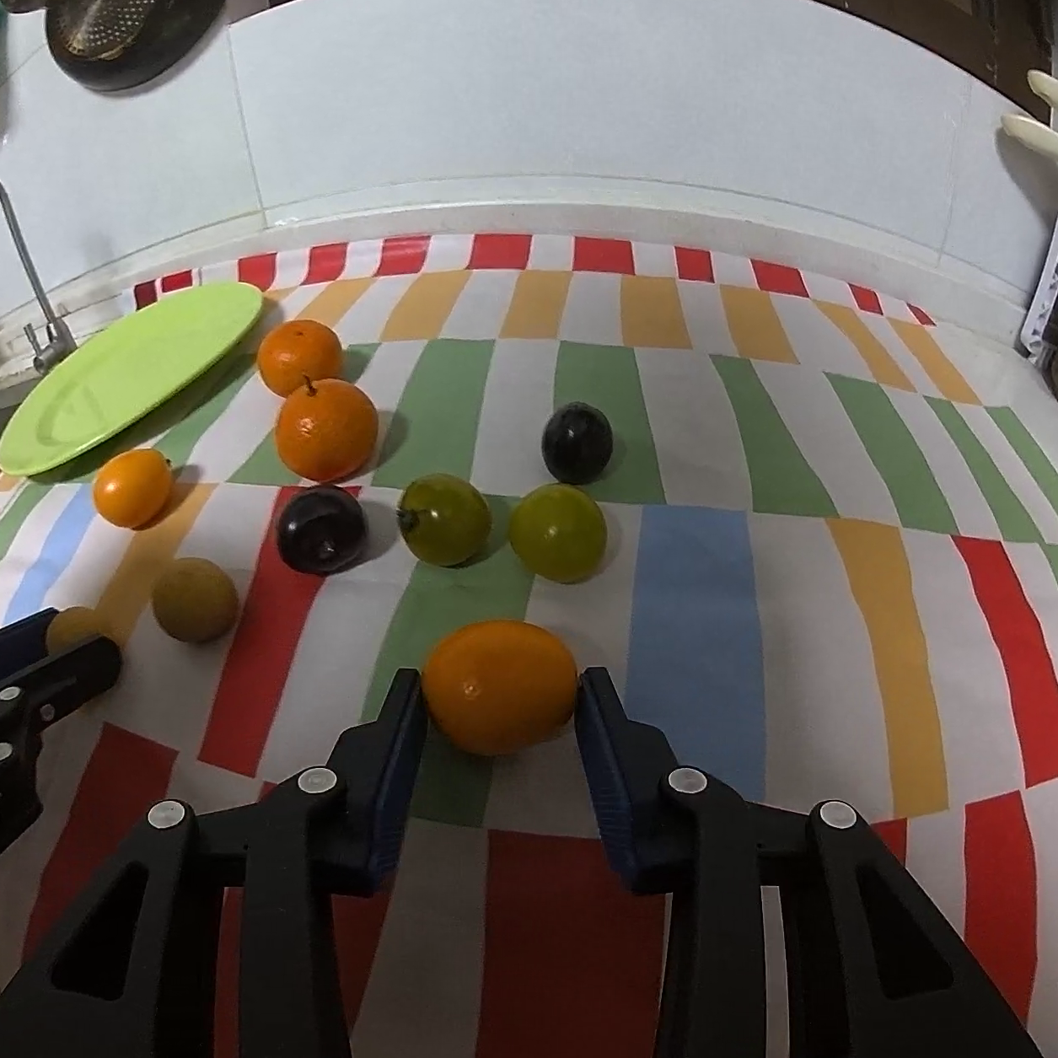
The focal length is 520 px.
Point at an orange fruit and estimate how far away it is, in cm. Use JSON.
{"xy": [500, 686], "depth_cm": 10.4}
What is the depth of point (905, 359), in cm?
24.6
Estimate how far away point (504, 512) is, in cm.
17.6
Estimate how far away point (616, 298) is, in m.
0.287
